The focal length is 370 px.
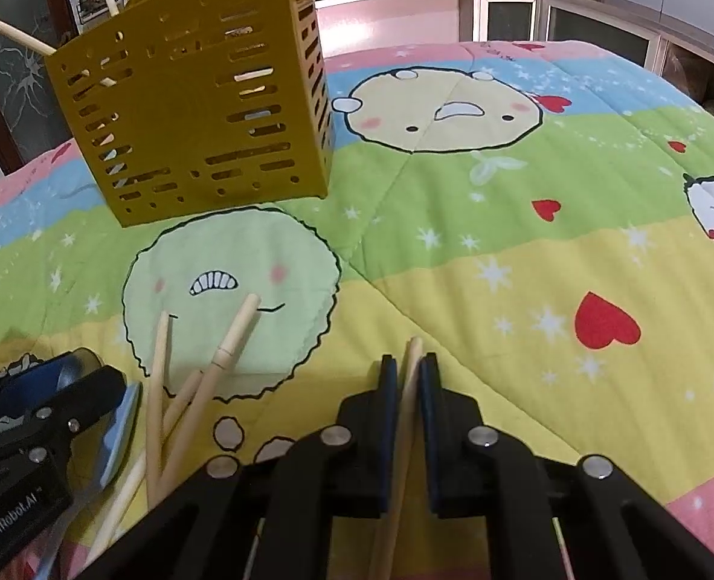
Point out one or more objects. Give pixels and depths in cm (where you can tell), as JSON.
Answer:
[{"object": "colourful cartoon quilt", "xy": [526, 246], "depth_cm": 14.6}, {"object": "single chopstick", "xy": [398, 451]}]

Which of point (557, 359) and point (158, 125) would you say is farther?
point (158, 125)

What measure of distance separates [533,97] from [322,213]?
0.186 meters

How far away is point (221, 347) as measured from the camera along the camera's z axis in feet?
0.474

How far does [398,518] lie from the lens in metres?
0.097

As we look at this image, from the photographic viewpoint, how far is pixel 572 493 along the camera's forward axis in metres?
0.061

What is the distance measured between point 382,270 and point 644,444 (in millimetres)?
123

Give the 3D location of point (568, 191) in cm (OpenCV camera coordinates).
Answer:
(10.5, -4.9, 16.0)

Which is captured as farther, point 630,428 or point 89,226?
point 89,226

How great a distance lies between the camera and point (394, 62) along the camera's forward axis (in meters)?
0.299

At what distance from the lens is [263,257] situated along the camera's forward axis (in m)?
0.172

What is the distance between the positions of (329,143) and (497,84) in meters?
0.152

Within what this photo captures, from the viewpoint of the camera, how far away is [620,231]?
5.47 inches

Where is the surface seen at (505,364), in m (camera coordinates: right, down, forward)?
(0.050, 0.026, 0.119)

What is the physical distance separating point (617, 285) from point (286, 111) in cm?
17.0

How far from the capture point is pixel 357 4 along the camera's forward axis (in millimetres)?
884

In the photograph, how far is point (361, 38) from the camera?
977 millimetres
